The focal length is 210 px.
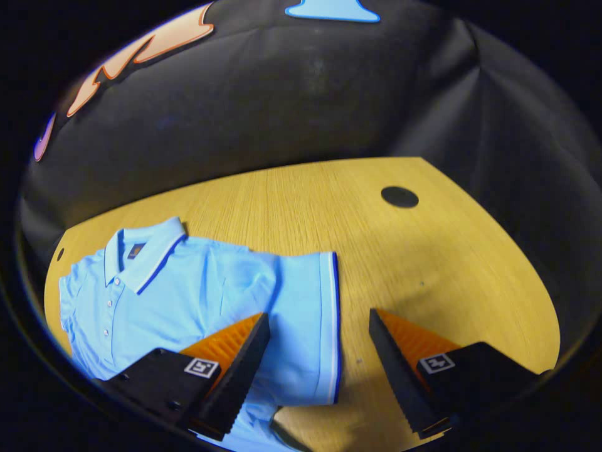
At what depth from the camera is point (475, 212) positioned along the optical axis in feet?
0.723

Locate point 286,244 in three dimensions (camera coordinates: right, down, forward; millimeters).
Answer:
(-16, 22, 209)

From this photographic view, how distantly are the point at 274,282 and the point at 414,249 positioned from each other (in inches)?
5.81

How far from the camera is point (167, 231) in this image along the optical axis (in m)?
0.222

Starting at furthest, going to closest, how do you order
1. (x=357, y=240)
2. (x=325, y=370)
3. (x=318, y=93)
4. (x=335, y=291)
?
(x=318, y=93) → (x=357, y=240) → (x=335, y=291) → (x=325, y=370)

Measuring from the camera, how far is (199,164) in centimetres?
30.6

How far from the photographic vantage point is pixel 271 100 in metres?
0.250

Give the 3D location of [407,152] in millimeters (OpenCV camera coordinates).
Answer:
(236, -193, 381)

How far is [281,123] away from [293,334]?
32.3 centimetres

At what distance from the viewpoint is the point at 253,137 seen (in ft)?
0.967

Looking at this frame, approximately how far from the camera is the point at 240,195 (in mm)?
284

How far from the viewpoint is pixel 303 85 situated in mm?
239

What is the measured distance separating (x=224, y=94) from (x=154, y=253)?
0.269m

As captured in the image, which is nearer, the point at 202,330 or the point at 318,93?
the point at 202,330

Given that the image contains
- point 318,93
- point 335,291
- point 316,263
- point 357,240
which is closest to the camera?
point 335,291

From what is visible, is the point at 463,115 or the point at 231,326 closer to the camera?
the point at 231,326

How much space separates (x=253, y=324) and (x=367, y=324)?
8.9cm

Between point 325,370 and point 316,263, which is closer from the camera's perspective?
point 325,370

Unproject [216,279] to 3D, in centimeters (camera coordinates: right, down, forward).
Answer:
(-8.3, 5.7, 17.5)

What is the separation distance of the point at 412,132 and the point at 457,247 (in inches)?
12.41

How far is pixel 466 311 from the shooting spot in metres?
0.123

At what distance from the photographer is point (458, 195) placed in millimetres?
253

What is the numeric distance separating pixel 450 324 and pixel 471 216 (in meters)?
0.193
